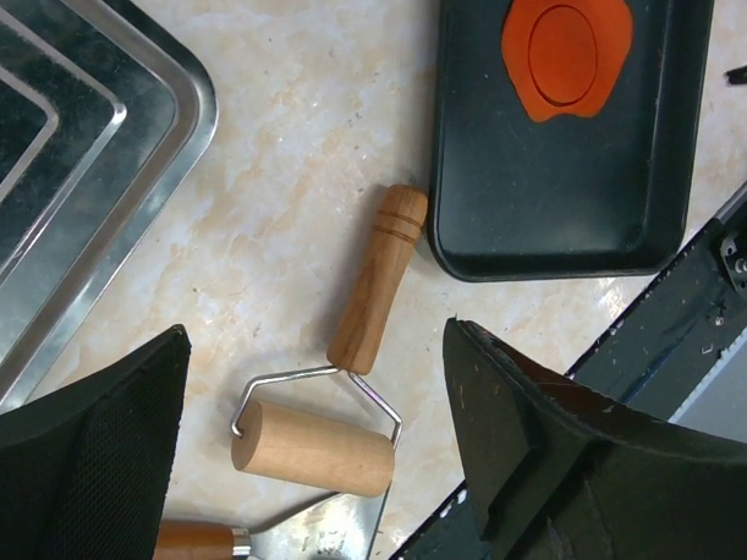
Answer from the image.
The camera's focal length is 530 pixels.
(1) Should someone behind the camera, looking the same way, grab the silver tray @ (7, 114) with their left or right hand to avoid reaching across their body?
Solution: left
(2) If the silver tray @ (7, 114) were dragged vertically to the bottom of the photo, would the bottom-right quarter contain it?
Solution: no
